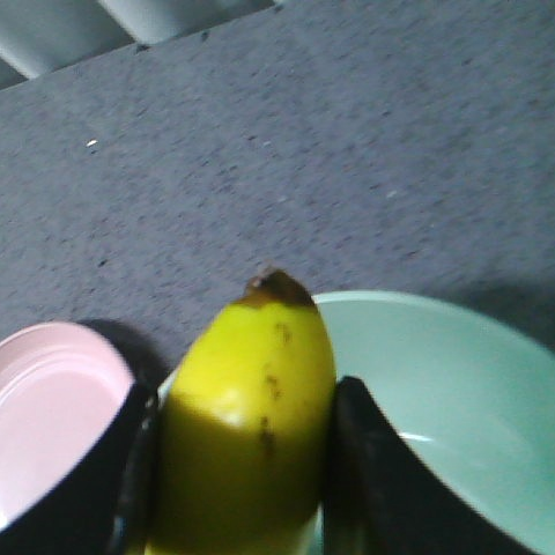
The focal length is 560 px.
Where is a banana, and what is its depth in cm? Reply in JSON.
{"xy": [248, 404], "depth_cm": 9.0}
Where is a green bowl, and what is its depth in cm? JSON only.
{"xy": [483, 404], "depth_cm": 20.7}
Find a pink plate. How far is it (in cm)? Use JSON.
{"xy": [31, 407], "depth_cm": 39.0}
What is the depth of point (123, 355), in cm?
36.8
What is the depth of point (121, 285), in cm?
39.3
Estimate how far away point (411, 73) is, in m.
0.336
